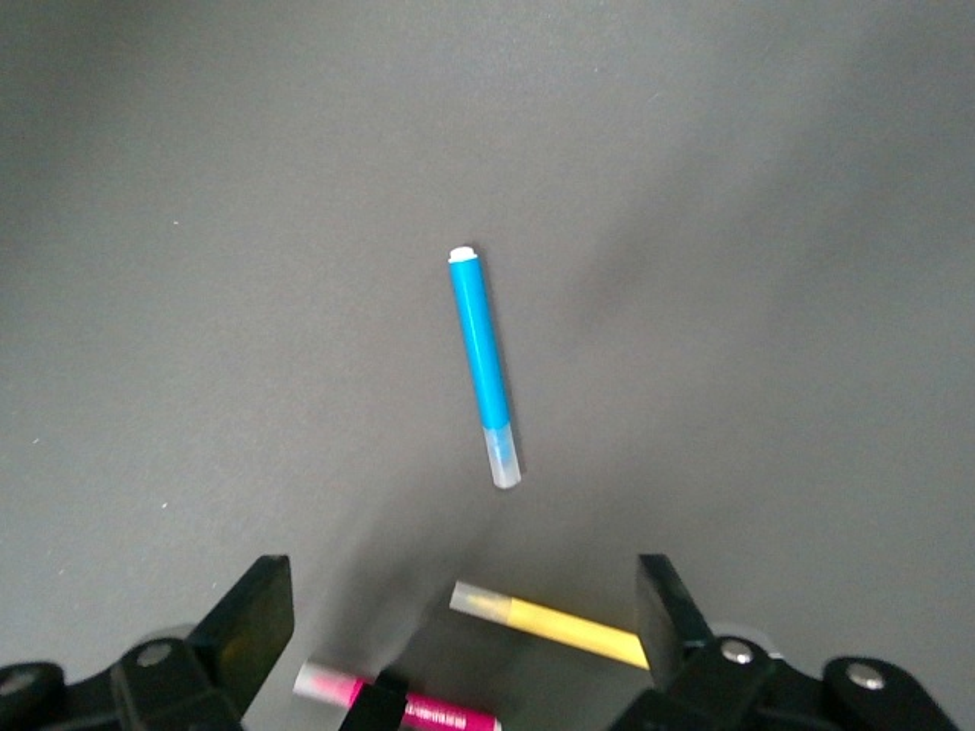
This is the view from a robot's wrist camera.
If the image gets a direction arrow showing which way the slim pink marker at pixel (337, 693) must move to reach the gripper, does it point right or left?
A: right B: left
A
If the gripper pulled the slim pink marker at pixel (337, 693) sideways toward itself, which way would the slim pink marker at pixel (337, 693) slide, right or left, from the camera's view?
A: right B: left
A
